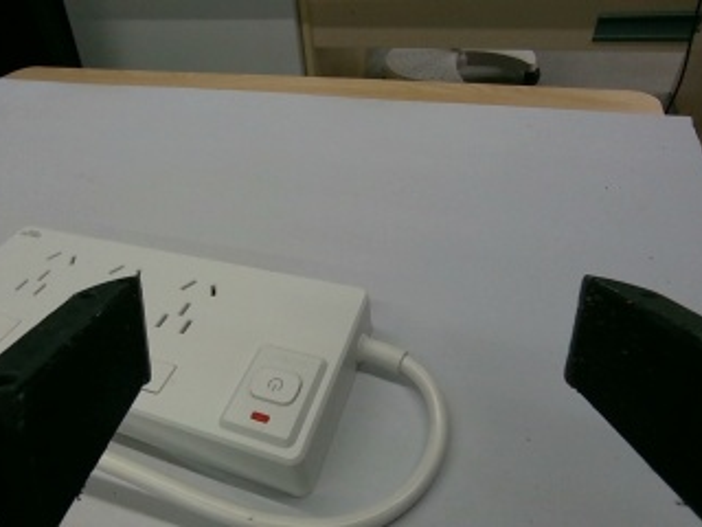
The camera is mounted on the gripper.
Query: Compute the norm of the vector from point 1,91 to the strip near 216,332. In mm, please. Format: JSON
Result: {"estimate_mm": 542}
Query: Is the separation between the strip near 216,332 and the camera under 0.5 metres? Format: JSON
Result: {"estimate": true}
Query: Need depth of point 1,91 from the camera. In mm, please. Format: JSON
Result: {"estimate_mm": 531}
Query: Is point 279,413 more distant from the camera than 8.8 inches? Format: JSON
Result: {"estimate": false}
